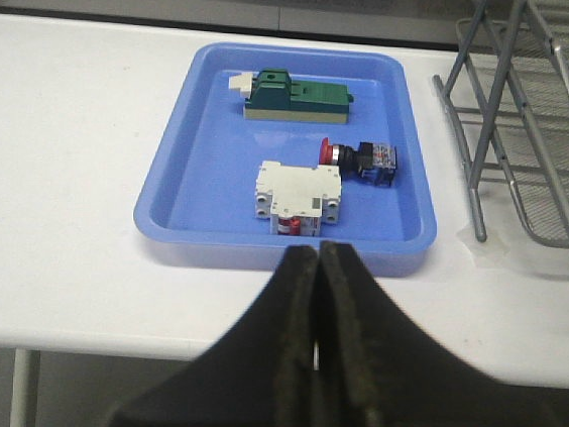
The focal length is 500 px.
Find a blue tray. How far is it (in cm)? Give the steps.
Pixel: (194, 206)
Edges: (157, 151), (423, 166)
Size in the image = sqrt((423 - 157)^2 + (166 - 151)^2) = 266 px
Actual size: about 25.3 cm
Distance from the camera = focal length * actual size / size in the image = 500 * 25.3 / 266 = 47.6 cm
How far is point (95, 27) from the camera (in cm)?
68.0
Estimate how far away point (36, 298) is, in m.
0.383
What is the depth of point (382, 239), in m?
0.445
